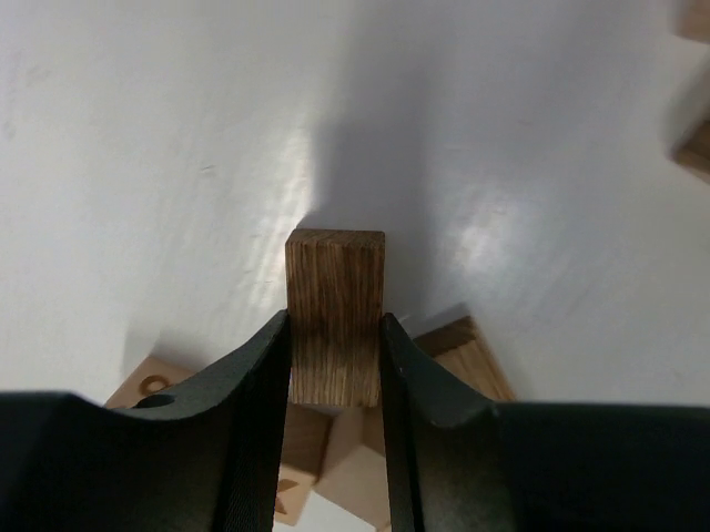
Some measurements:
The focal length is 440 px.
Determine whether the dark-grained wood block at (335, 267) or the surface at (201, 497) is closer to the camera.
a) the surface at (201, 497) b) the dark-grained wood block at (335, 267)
a
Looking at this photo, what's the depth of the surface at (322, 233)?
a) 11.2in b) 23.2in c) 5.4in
c
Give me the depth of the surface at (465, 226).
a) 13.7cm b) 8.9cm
a
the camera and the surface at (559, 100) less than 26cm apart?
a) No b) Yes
b
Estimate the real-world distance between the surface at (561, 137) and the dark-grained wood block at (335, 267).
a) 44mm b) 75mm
b
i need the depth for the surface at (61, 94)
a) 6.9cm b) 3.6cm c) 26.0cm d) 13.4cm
d
